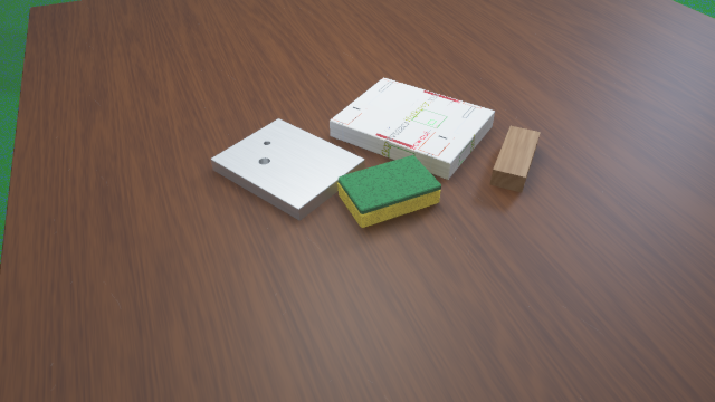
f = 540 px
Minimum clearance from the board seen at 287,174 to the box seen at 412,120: 1 in
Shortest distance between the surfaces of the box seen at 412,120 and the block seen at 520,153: 1 in
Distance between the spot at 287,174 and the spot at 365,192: 4 in
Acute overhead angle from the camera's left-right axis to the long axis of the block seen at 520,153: 66 deg
